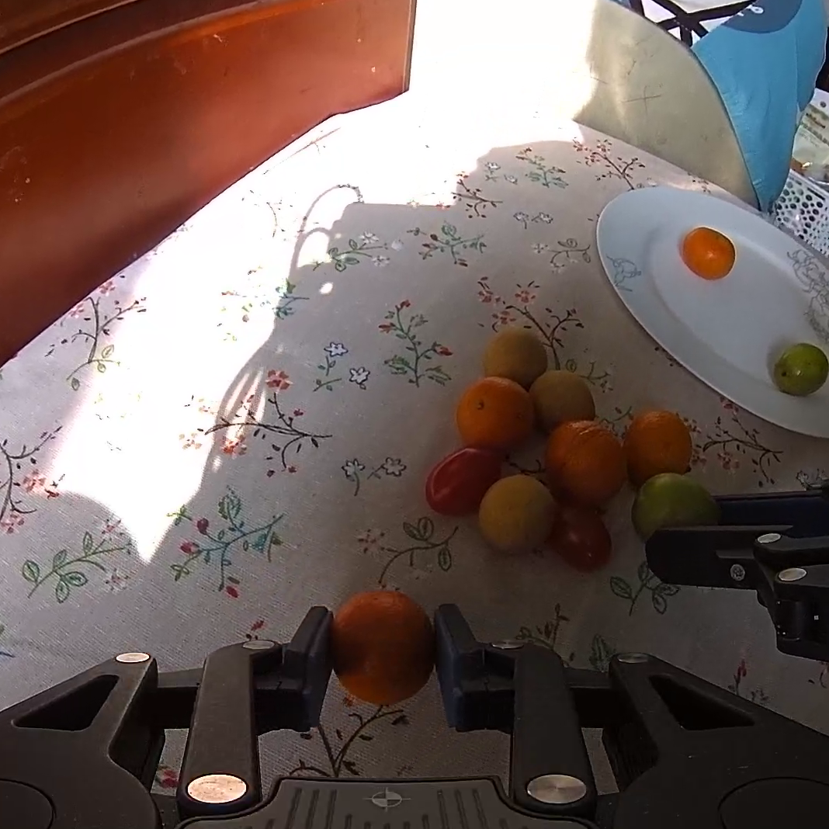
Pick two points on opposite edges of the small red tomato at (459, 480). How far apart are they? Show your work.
True span ~ 2.8 cm
Opposite edges: (438, 512), (482, 449)
Span in pixels = sqrt((482 - 438)**2 + (512 - 449)**2) = 77 px
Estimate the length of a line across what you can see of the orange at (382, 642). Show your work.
True span ~ 2.9 cm
Opposite edges: (382, 591), (382, 705)
Span in pixels = 705 - 591 = 114 px
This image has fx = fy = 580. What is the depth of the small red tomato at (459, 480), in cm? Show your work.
Depth = focal length * true span / span in pixels = 580 * 2.8 / 77 = 21.1 cm
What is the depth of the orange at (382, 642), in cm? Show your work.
Depth = focal length * true span / span in pixels = 580 * 2.9 / 114 = 14.8 cm
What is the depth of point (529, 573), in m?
0.20
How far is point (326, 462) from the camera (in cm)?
21.7
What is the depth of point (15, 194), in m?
0.20
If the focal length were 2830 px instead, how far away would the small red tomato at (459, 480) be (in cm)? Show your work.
Depth = focal length * true span / span in pixels = 2830 * 2.8 / 77 = 102.9 cm
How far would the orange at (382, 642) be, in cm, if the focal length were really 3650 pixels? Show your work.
Depth = focal length * true span / span in pixels = 3650 * 2.9 / 114 = 92.9 cm
